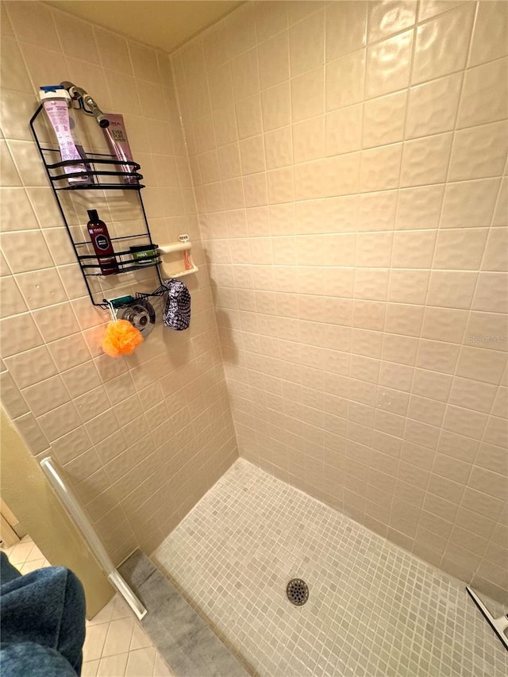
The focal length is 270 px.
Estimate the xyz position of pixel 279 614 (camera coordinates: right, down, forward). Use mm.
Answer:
(104, 1151, 1143)

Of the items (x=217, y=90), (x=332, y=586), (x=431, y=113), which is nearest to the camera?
(x=431, y=113)

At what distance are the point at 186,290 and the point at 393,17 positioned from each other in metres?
0.98

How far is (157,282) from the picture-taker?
1156 mm

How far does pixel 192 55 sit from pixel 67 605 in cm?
160

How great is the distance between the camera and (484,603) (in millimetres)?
1094

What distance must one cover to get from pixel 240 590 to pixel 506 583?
106 centimetres

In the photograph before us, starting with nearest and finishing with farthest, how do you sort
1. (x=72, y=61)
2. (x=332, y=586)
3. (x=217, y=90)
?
(x=72, y=61), (x=217, y=90), (x=332, y=586)

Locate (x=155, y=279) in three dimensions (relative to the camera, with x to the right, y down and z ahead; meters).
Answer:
(-0.41, -0.25, 1.14)

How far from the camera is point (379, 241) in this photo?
34.6 inches

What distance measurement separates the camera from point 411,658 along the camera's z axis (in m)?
0.99

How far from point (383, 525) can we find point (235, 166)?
68.5 inches

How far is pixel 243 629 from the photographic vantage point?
112 centimetres

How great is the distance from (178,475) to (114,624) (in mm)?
590

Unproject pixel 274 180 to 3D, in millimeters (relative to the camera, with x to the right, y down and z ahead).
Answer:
(74, -577, 1002)

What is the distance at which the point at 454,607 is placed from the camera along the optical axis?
3.59ft

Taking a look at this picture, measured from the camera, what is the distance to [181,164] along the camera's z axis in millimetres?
1177

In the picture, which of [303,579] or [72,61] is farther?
[303,579]

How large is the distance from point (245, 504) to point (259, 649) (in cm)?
58

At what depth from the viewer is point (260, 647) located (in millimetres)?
1069

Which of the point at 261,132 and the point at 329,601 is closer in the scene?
the point at 261,132

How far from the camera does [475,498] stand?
3.26 feet

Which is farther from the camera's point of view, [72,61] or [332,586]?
[332,586]
